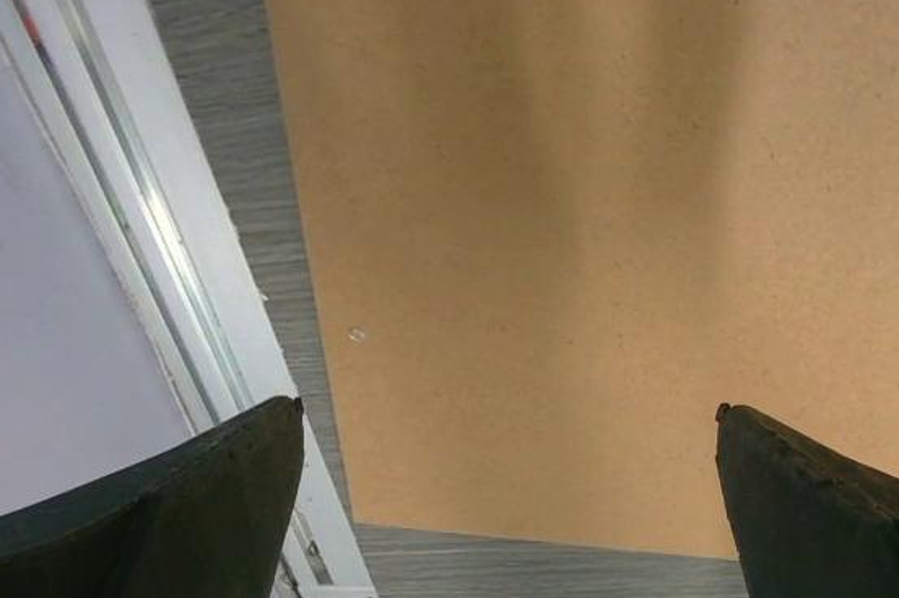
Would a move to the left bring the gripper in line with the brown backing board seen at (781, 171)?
No

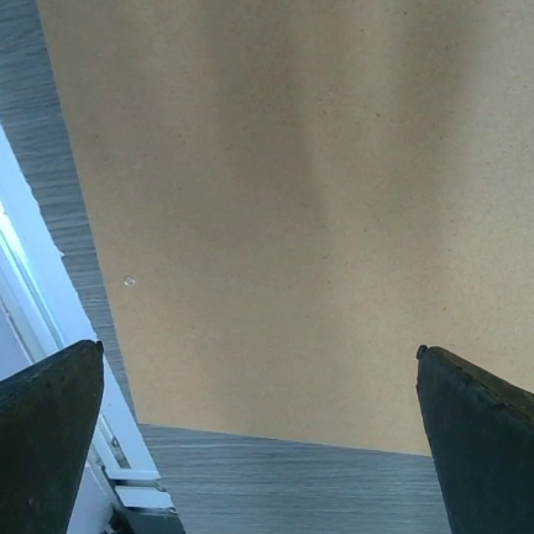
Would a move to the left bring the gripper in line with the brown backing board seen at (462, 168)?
No

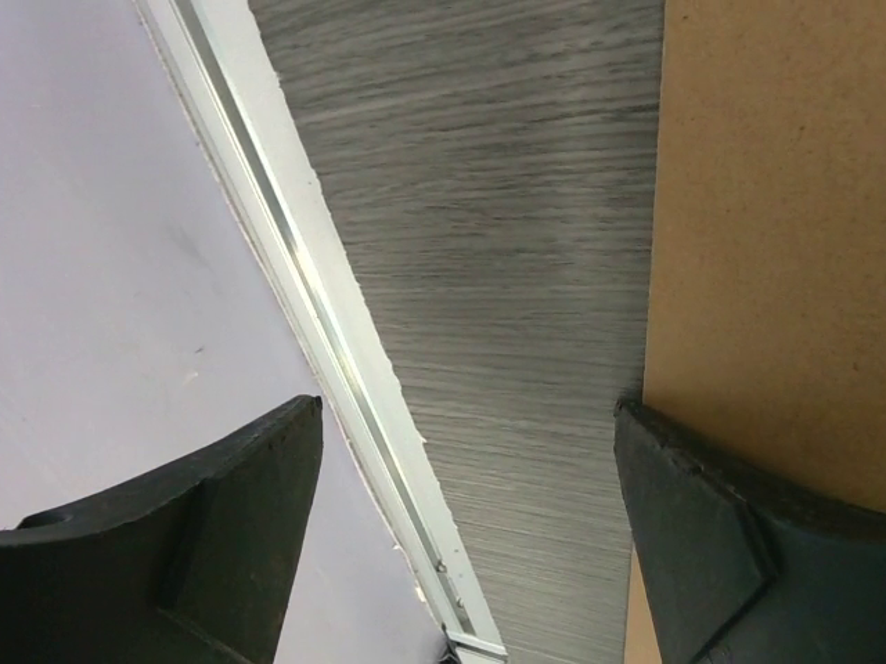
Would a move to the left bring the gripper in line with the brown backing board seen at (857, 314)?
No

